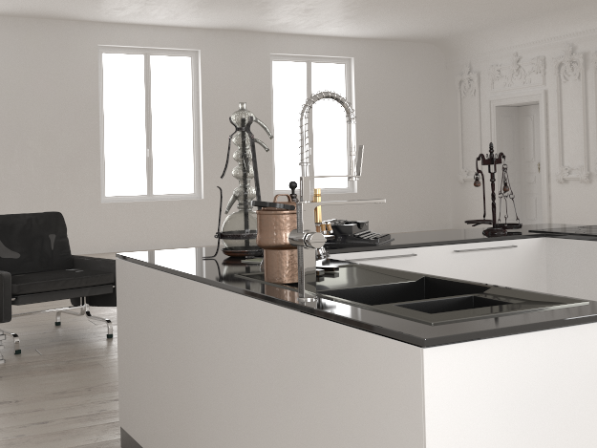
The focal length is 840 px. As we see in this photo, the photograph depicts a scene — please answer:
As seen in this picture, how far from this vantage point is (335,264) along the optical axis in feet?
10.5

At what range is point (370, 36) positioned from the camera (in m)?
16.0

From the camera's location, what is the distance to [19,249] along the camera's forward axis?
6.87 metres

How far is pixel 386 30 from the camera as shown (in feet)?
50.0

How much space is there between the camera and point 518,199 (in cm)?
1621

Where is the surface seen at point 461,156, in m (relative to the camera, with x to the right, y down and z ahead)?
(3.30, -1.37, 16.85)

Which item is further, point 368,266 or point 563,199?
point 563,199

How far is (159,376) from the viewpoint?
341 cm

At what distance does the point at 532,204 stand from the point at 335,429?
47.7 feet

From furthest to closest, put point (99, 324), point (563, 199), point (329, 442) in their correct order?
1. point (563, 199)
2. point (99, 324)
3. point (329, 442)

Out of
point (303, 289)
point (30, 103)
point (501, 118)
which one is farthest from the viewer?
point (501, 118)

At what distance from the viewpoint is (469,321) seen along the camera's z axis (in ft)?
6.32

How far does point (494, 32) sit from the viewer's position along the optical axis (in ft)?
50.4

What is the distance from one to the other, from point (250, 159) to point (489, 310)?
1.71m

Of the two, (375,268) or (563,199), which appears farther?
(563,199)

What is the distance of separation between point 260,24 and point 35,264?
8493 mm

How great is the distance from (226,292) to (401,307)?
2.34ft

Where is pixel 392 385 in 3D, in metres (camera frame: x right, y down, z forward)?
(0.21, 0.35, 1.87)

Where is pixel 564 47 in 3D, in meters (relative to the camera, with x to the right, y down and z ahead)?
(4.55, -3.02, 14.08)

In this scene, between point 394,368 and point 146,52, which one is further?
point 146,52

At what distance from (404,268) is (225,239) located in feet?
3.01

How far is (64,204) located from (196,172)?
2.34m

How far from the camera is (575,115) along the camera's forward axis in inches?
552
